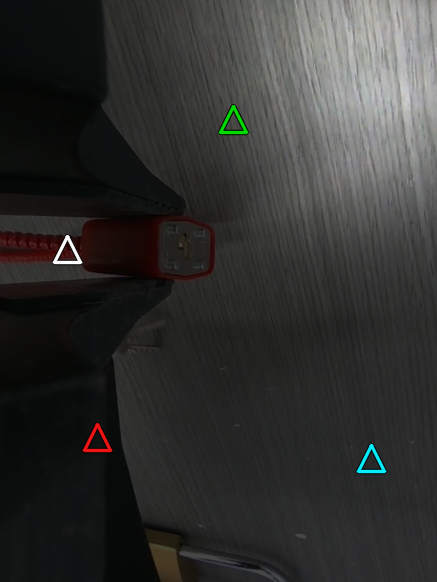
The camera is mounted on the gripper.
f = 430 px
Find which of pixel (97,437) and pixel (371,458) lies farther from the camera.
pixel (371,458)
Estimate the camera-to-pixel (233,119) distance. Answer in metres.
0.141
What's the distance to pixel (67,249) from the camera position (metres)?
0.140
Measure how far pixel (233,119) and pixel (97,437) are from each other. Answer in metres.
0.128
